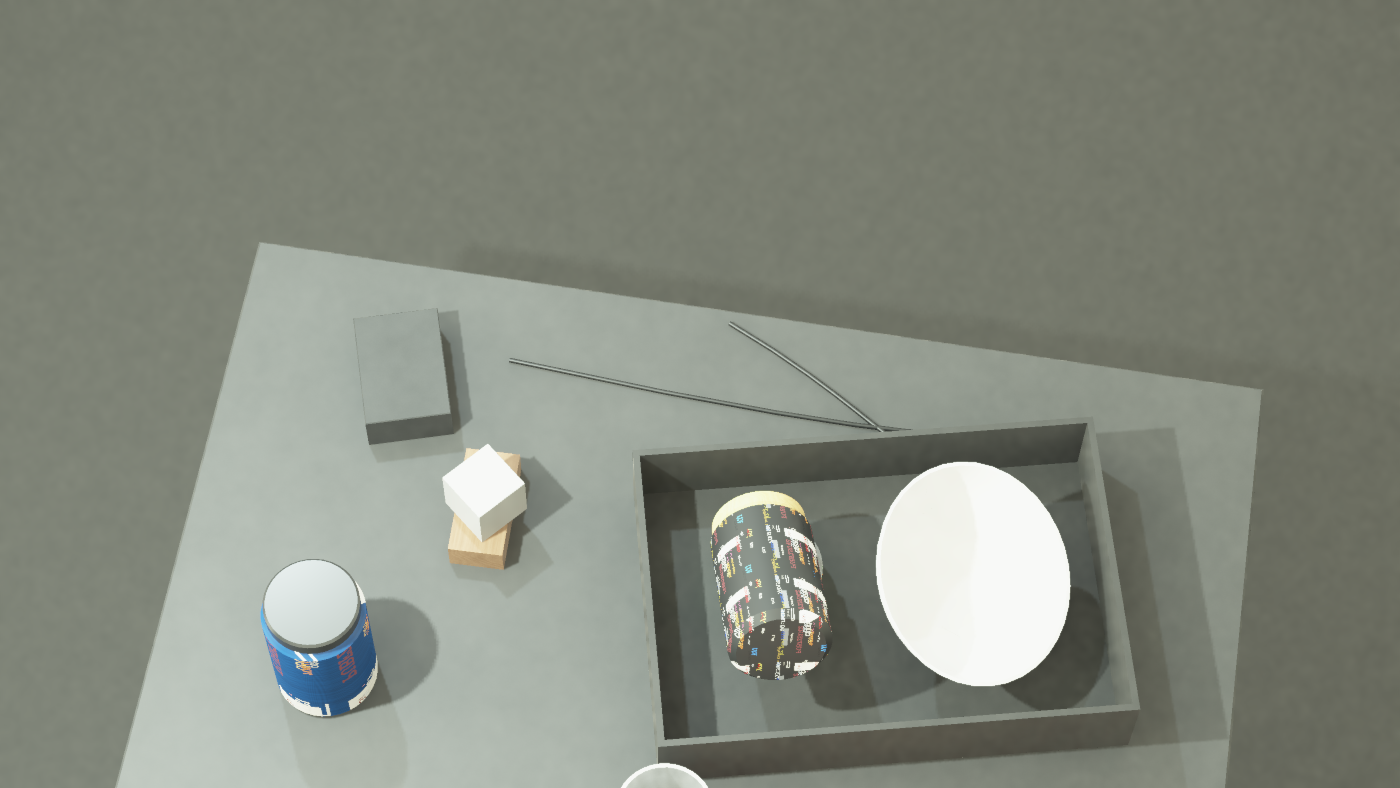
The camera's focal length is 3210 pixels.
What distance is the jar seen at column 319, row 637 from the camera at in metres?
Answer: Around 2.47 m
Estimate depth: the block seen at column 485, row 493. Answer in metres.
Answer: Around 2.60 m
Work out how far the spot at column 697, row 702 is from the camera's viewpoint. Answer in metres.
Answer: Around 2.60 m
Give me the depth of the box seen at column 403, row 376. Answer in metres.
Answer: Around 2.69 m
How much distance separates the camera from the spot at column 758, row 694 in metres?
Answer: Around 2.60 m
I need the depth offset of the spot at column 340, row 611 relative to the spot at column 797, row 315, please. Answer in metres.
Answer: Around -1.09 m
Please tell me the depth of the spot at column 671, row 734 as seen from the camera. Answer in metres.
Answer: Around 2.58 m
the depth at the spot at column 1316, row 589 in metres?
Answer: Around 3.42 m
